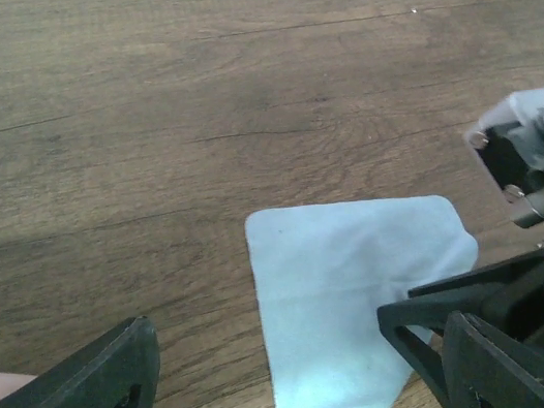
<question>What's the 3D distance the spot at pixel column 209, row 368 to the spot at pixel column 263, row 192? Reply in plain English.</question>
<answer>Straight-line distance, the spot at pixel column 209, row 368 to the spot at pixel column 263, row 192: 0.099 meters.</answer>
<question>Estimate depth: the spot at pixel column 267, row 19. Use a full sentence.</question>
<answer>In this image, the depth of the spot at pixel column 267, row 19 is roughly 0.314 meters.</answer>
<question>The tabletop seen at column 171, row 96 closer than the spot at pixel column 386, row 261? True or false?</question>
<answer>False.</answer>
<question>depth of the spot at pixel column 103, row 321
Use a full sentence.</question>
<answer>The depth at the spot at pixel column 103, row 321 is 0.196 meters.</answer>
